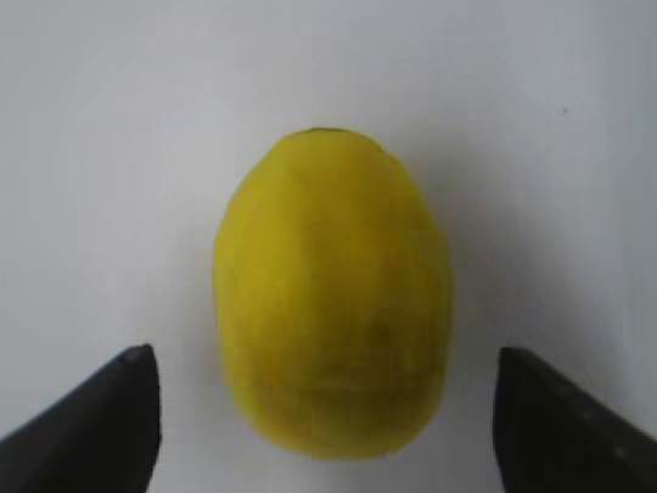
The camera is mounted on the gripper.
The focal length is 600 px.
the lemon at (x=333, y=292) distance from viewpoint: 10.3cm
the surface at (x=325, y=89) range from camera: 14.1cm
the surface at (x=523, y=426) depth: 10.5cm
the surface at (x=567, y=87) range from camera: 14.0cm
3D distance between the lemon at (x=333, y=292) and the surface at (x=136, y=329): 6.7cm
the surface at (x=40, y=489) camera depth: 7.4cm
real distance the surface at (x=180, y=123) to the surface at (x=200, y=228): 2.6cm
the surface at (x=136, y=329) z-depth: 14.7cm
